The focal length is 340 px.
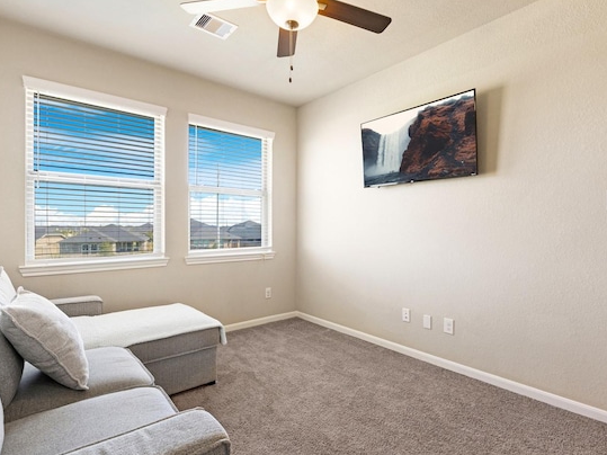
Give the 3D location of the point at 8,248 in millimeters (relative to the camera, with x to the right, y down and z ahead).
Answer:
(-2197, 156, 2612)

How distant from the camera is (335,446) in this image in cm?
179

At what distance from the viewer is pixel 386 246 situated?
3.25 metres

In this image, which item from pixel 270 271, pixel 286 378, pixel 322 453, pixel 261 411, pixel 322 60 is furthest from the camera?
pixel 270 271

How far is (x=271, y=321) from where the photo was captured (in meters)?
4.07

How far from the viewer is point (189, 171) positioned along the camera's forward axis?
3.54 metres

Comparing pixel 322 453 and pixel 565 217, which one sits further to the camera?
pixel 565 217

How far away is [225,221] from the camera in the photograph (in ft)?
12.7

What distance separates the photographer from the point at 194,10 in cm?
189

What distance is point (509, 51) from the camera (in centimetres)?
240

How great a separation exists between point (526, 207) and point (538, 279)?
1.61ft

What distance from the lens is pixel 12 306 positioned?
1418mm

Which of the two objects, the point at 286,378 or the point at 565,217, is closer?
the point at 565,217

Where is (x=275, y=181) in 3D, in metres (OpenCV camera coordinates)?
(-0.34, -0.55, 4.16)

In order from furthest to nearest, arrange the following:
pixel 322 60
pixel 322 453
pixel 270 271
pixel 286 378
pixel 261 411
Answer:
pixel 270 271 > pixel 322 60 > pixel 286 378 > pixel 261 411 > pixel 322 453

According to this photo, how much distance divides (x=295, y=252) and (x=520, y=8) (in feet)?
10.3

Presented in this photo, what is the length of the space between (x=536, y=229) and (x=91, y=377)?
2.71 m

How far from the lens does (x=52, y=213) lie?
112 inches

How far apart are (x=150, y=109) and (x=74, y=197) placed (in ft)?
3.34

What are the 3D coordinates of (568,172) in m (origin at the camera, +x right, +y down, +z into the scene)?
(1.67, -0.34, 2.13)

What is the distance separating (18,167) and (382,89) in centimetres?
309

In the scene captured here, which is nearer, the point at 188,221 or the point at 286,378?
the point at 286,378

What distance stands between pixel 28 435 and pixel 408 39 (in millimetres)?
3209
